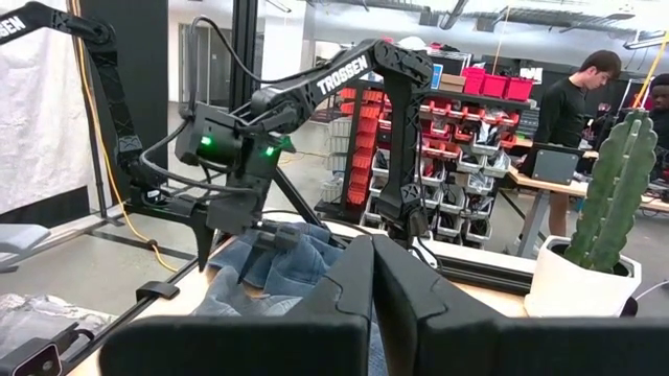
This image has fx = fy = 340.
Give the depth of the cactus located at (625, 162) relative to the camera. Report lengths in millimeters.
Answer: 483 millimeters.
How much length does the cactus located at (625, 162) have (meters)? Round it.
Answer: 0.25 meters.
